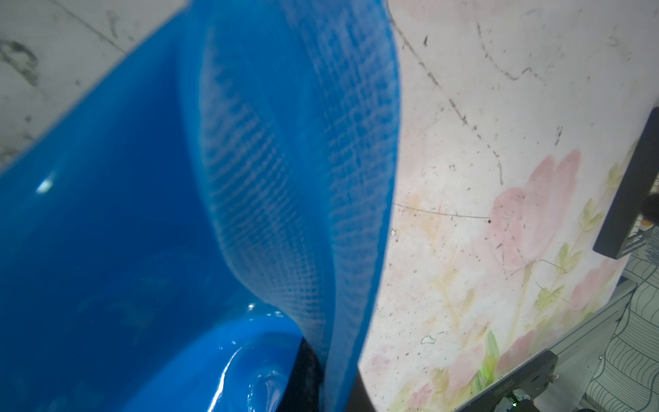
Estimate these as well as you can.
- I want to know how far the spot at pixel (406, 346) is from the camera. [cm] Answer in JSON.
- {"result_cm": 17.6}
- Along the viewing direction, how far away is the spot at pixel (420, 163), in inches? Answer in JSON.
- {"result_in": 4.7}
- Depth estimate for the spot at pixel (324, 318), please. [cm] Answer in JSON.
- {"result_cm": 8.5}
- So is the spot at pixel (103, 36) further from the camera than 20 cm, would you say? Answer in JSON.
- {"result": false}
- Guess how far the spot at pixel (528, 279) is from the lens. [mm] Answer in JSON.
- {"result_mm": 213}
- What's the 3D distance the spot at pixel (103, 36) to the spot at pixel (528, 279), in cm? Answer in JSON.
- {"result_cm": 31.2}
